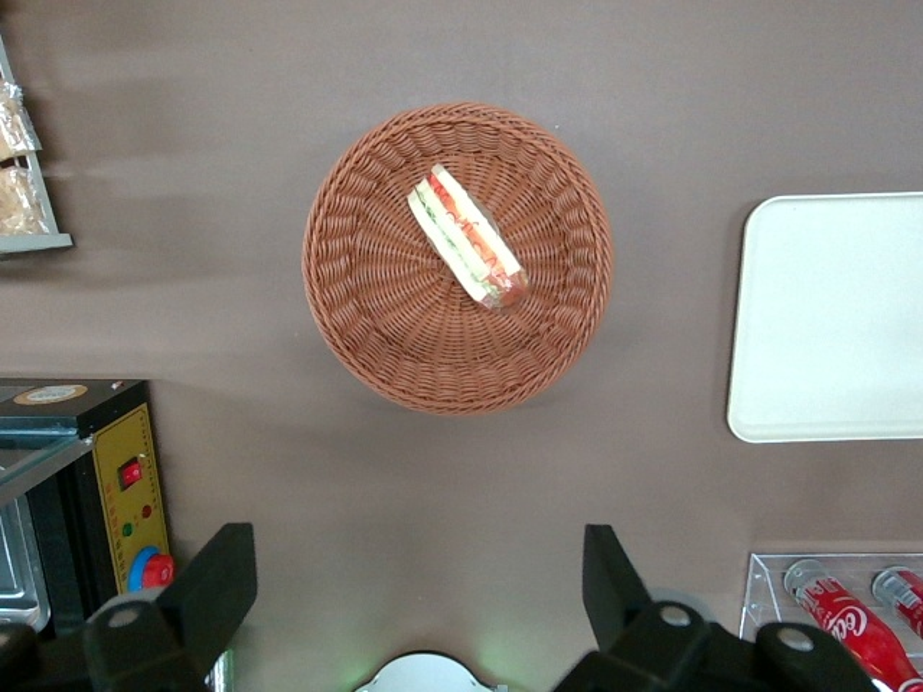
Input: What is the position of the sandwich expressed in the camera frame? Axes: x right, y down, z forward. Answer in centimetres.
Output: (0.0, -10.1, 47.7)
